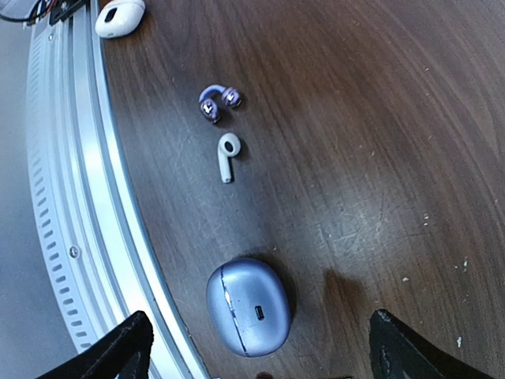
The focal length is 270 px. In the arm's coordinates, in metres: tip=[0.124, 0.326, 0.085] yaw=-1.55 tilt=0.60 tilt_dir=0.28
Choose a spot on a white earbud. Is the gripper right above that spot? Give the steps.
White earbud: pixel (229, 148)
Spot straight below the gripper: (276, 299)
Offset right in the picture ≈ -0.029 m
Offset up in the picture ≈ 0.093 m
Picture right, in the arm's axes = (cos(yaw), sin(yaw)) = (cos(-1.55), sin(-1.55)) = (0.021, -1.000)
Picture up, in the arm's axes = (-sin(yaw), cos(yaw)) = (1.000, 0.021)
Move = offset right × picture right + offset up × picture up = -0.029 × (0.021, -1.000) + 0.093 × (1.000, 0.021) = (0.092, 0.031) m
New position = tip + move = (0.124, 0.326) + (0.092, 0.031) = (0.216, 0.357) m
Distance to move = √(0.092² + 0.031²) = 0.097 m
Lined up (within 0.02 m)? 0.097 ≥ 0.02, so no
